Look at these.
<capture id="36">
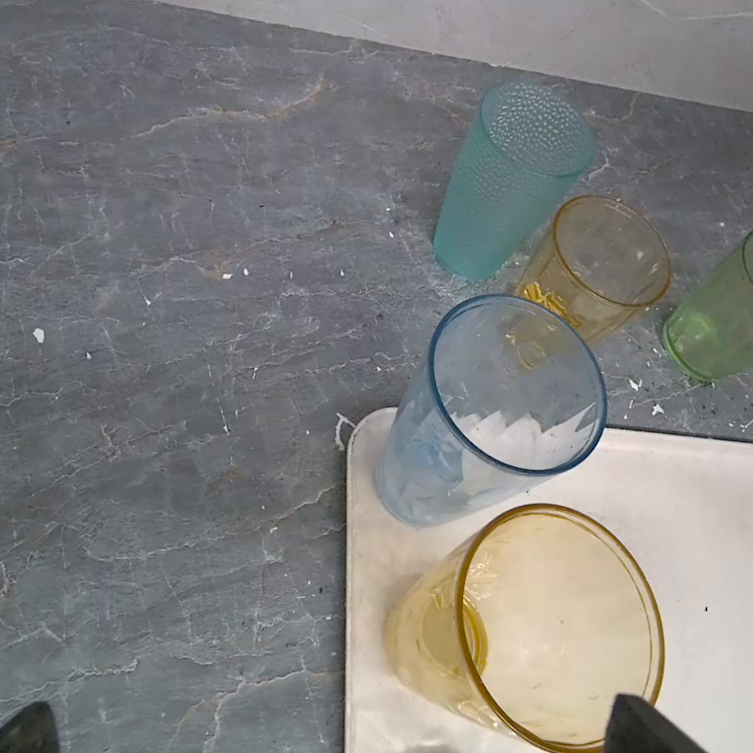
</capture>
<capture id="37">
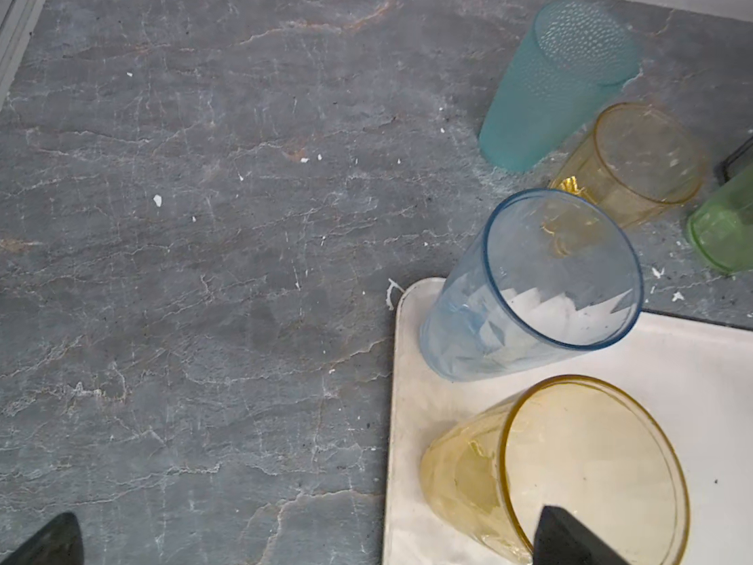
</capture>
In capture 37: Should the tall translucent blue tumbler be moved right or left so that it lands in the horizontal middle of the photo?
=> Left
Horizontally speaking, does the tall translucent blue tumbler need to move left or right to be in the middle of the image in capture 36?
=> Left
